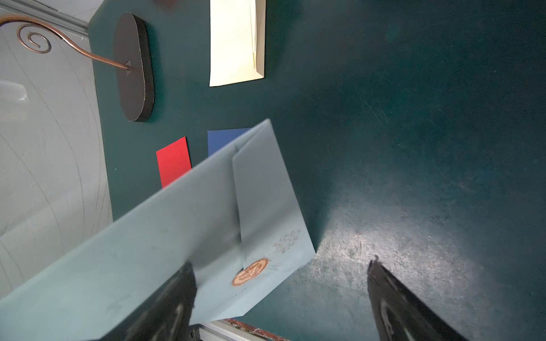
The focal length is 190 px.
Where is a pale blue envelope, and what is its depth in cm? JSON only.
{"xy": [133, 250], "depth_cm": 7.3}
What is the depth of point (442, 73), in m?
0.17
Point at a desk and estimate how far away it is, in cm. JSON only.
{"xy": [413, 117], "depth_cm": 18.4}
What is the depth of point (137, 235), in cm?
7.0
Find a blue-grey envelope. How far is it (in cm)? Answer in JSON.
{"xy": [177, 221], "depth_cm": 7.6}
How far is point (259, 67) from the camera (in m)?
0.26
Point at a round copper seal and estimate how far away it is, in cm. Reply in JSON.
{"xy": [250, 271], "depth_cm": 15.4}
